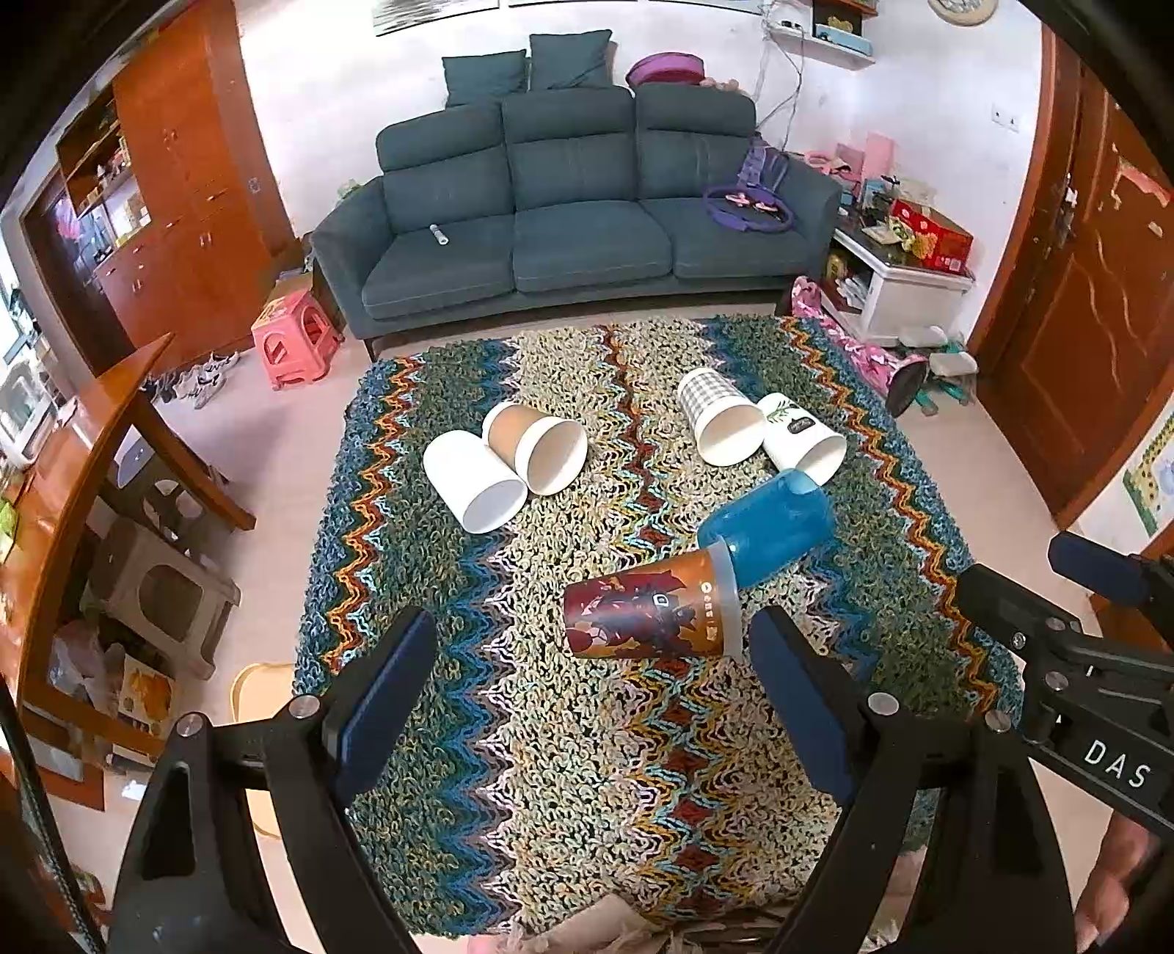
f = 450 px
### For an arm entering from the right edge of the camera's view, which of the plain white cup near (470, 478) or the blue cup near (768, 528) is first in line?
The blue cup.

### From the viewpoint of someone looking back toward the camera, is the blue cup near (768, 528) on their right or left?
Left.

